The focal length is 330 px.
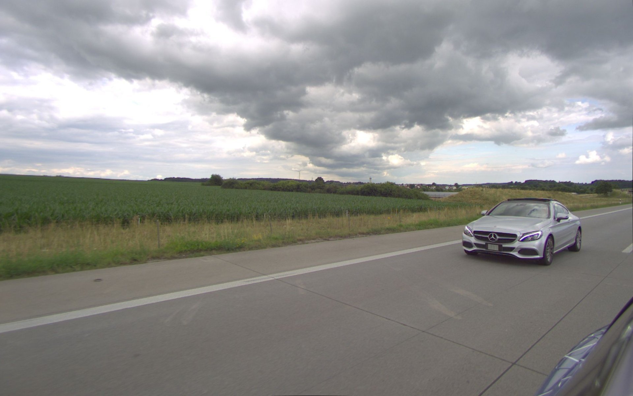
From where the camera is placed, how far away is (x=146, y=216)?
70.0 ft

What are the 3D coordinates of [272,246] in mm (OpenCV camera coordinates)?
(-1137, 1414, 9290)

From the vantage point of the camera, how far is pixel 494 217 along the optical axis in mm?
8181

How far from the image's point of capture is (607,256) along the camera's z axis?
8.03 m

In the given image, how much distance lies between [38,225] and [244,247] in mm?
13944

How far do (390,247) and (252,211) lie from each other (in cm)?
1918

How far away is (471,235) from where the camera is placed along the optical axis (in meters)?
8.08

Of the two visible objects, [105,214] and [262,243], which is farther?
[105,214]

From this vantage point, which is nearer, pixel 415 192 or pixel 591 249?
pixel 591 249

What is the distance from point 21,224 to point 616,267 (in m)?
24.1

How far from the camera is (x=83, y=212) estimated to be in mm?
18927

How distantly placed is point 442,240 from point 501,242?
3575 mm

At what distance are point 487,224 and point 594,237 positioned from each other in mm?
6963

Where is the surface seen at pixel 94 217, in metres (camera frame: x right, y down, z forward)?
(-12.98, 1.33, 19.48)

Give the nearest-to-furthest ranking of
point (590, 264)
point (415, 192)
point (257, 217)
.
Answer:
point (590, 264)
point (257, 217)
point (415, 192)

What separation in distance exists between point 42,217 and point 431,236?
65.5ft

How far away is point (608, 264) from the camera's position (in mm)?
7068

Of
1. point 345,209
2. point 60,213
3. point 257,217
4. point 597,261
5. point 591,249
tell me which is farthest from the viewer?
point 345,209

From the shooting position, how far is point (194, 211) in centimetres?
2333

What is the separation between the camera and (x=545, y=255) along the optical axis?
7.11m

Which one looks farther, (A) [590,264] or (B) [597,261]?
(B) [597,261]

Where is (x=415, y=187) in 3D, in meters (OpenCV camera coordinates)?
(25.05, -1.49, 79.34)

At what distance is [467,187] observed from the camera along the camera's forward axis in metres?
71.9
